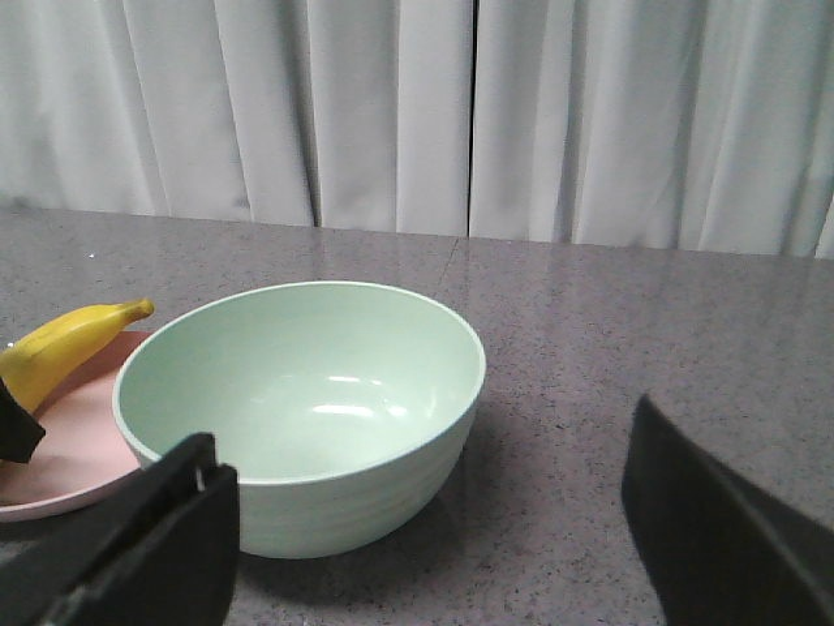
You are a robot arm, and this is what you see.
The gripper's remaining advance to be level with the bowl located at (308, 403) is 29 cm.
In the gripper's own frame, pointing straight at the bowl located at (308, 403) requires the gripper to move down.
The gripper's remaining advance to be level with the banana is 33 cm.
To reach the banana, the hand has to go left.
